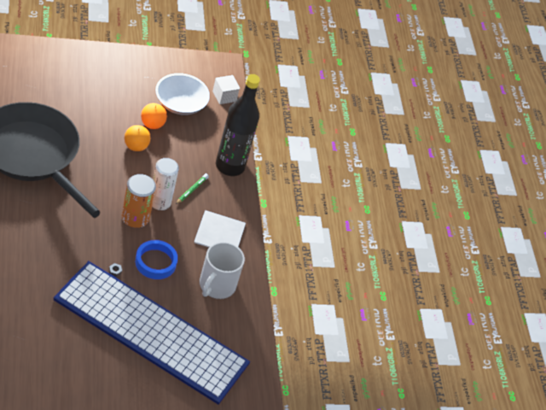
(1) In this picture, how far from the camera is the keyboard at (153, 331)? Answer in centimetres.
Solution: ~266 cm
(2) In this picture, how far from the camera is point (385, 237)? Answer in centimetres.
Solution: ~415 cm
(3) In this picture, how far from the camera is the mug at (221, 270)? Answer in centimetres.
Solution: ~282 cm
